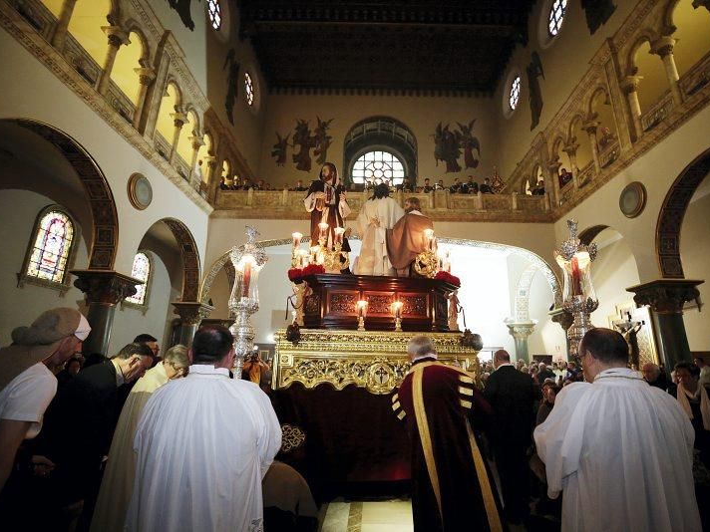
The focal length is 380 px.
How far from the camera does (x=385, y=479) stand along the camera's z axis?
367cm

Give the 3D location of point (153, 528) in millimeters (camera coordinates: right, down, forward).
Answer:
(-874, 1141, 1701)

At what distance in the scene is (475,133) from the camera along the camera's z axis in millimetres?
18248

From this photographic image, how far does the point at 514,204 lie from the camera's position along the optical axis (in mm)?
12186

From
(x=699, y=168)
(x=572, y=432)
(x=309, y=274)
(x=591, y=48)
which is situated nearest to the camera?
(x=572, y=432)

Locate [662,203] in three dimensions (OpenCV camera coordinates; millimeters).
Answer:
(6086, -1233, 7302)

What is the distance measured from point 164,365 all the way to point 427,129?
712 inches

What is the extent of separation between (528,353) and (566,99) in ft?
29.1

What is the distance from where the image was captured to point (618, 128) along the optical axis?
349 inches

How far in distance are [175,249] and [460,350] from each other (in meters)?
13.7

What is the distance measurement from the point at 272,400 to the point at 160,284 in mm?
12104

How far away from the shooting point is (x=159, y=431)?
173 cm

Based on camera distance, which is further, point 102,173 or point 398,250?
point 102,173

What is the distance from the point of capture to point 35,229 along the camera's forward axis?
30.5 ft

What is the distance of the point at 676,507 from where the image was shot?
1686 mm

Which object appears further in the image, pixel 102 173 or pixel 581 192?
pixel 581 192

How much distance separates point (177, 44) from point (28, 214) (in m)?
5.69

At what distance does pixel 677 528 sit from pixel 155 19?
487 inches

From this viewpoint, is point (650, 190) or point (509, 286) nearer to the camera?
point (650, 190)

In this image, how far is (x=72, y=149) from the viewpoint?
7.31 meters

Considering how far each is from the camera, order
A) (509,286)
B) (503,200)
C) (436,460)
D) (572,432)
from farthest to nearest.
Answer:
(509,286) > (503,200) > (436,460) > (572,432)

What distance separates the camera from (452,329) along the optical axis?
4505mm

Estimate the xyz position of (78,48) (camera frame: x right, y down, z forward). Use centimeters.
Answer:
(-517, -409, 740)
